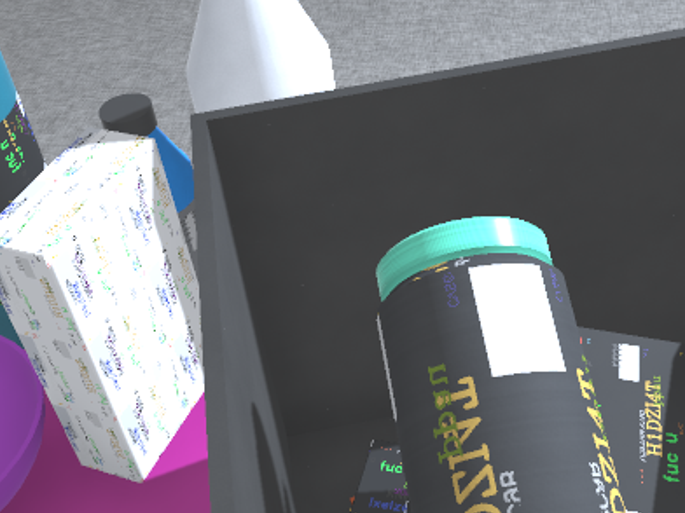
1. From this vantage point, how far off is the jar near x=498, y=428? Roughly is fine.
~33 cm
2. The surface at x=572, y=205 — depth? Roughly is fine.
~50 cm
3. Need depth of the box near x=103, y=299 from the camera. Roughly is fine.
~51 cm
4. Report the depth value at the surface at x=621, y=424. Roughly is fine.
~43 cm
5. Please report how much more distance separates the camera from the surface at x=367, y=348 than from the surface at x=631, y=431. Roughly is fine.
~12 cm
